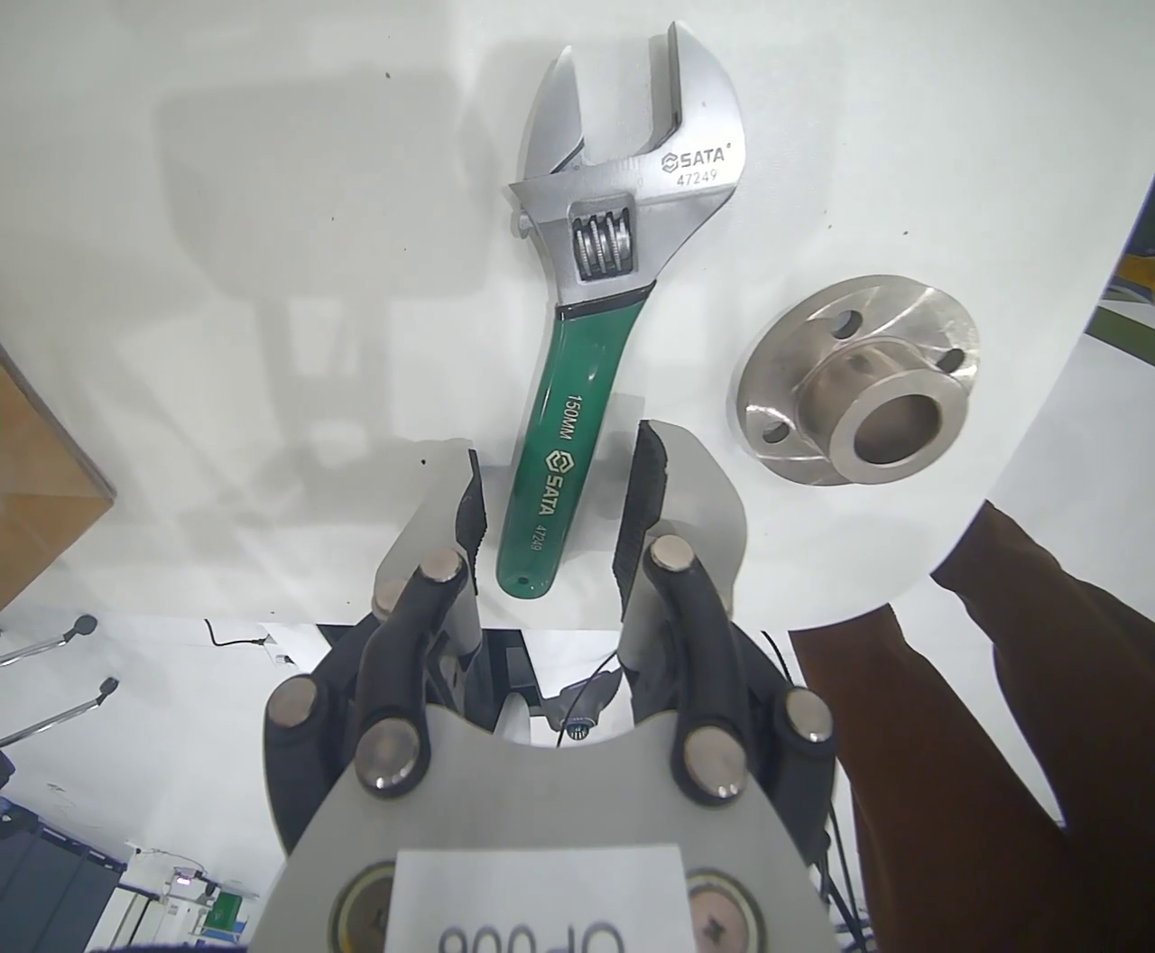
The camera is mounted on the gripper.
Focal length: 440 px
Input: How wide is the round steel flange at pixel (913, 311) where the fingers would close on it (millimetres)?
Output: Roughly 59 mm.
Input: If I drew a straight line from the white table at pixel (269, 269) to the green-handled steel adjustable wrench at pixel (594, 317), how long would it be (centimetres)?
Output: Roughly 7.8 cm.
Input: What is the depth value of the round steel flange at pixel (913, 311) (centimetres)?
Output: Roughly 9.0 cm.
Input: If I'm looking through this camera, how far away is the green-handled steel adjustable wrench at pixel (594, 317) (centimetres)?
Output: Roughly 9.6 cm.
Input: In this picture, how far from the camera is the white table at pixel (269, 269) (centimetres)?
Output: Roughly 10.2 cm.
